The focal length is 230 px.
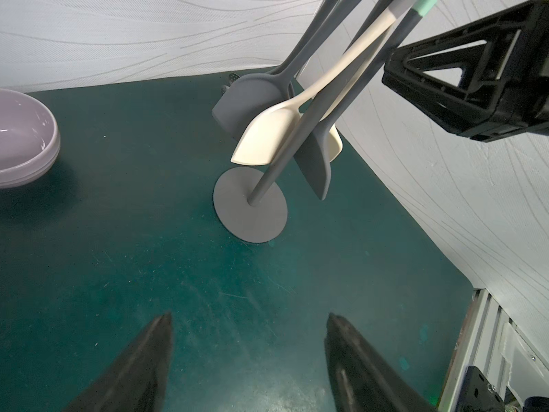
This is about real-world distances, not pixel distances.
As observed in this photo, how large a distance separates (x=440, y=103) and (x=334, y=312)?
0.306 meters

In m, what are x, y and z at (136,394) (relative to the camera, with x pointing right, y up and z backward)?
(-0.039, -0.050, -0.062)

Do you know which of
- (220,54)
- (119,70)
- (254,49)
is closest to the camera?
(119,70)

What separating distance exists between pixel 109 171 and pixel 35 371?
224 millimetres

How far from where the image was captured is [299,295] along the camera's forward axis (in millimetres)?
369

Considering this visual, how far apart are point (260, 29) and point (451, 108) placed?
0.484 m

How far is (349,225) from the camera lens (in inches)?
19.26

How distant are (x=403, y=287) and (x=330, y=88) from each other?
0.406 metres

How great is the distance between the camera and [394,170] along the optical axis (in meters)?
0.627

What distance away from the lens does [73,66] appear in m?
0.315

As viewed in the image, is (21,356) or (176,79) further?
(176,79)

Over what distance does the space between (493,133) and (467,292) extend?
509 millimetres

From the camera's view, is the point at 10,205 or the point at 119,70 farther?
the point at 119,70

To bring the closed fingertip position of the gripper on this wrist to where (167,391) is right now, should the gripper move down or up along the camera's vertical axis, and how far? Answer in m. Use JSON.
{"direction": "down", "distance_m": 0.139}

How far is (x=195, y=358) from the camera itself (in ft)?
0.877

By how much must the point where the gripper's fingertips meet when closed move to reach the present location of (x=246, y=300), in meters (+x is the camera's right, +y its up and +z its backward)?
(-0.030, -0.076, -0.229)

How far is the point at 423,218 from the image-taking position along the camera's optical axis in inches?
24.48

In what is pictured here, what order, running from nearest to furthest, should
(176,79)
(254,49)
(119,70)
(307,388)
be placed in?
(307,388), (119,70), (176,79), (254,49)

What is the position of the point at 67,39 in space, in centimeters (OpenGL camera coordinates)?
(-29.0, 21.8, -28.6)

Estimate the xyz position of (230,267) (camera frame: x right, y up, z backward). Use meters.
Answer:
(-0.066, -0.084, -0.335)

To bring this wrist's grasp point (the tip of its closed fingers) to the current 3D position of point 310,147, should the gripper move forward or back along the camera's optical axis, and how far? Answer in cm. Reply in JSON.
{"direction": "forward", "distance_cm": 18.9}

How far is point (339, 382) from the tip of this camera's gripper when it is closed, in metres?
0.036

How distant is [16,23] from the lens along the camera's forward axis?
23.8 centimetres

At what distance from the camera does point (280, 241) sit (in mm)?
395

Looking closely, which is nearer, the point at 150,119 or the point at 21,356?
the point at 21,356

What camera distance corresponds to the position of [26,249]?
0.231m

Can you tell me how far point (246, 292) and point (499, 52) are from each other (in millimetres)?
324
